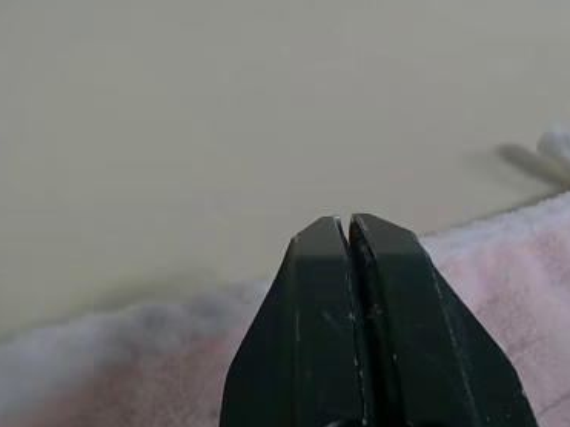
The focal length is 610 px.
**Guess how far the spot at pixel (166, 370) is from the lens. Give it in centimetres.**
The camera is 10.8 cm from the spot at pixel (166, 370).

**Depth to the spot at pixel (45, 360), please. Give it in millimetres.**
The depth is 106 mm.

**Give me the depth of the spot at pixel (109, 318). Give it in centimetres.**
I'd estimate 11.8 cm.

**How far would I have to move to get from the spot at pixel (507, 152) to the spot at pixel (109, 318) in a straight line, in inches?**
roughly 5.9 in

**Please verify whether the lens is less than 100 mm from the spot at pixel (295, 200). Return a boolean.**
False

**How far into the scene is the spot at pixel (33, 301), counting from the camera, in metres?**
The camera is 0.117 m from the spot at pixel (33, 301).

